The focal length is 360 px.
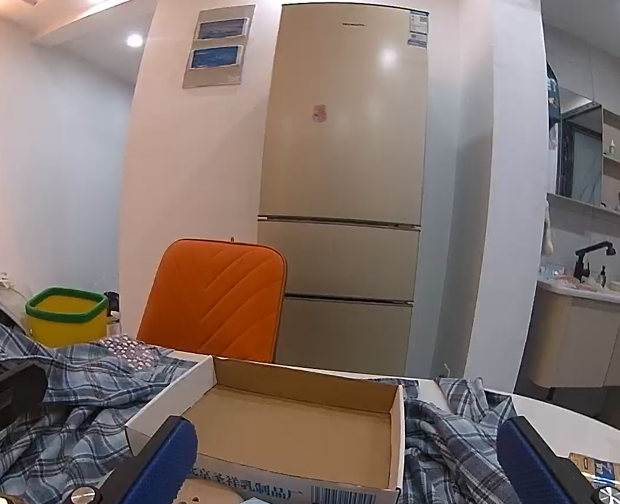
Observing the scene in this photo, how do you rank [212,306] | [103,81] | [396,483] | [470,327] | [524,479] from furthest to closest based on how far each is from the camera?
[103,81] > [470,327] > [212,306] > [396,483] > [524,479]

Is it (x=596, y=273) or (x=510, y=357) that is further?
(x=596, y=273)

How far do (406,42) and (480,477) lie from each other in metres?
1.264

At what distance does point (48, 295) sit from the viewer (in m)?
0.505

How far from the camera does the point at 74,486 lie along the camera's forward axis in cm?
19.9

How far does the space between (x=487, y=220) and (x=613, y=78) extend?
1540mm

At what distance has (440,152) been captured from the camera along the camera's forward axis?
1601mm

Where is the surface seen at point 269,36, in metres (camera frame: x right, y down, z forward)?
(-0.231, -1.119, 1.615)

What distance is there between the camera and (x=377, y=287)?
113.7 cm

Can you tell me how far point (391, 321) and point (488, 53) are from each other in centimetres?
112.9

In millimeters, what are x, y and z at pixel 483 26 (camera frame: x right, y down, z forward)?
(683, -1006, 1188)

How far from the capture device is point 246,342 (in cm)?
58.7

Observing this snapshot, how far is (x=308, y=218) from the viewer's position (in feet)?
3.768

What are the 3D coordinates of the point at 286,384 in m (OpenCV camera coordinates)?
(-0.031, 0.158, 0.416)

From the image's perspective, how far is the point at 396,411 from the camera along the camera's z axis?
0.349m

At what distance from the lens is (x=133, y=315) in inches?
71.35

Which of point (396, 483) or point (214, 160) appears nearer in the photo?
point (396, 483)

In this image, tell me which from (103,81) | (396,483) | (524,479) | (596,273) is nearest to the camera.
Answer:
(524,479)

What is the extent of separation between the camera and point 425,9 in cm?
153.4

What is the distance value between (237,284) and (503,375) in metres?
1.101

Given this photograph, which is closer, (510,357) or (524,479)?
(524,479)

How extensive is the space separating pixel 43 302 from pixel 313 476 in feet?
1.709

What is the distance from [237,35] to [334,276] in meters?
1.403
